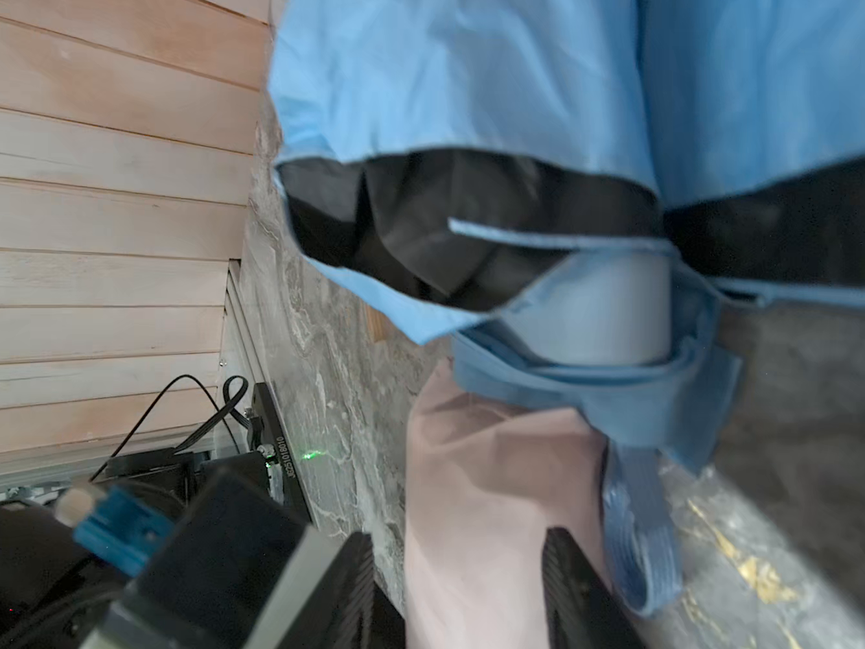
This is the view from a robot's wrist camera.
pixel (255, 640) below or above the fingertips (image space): below
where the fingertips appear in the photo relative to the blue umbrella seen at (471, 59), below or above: below
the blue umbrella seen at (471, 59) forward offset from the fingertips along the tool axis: 0.013 m
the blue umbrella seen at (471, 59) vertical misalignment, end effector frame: 0.090 m up
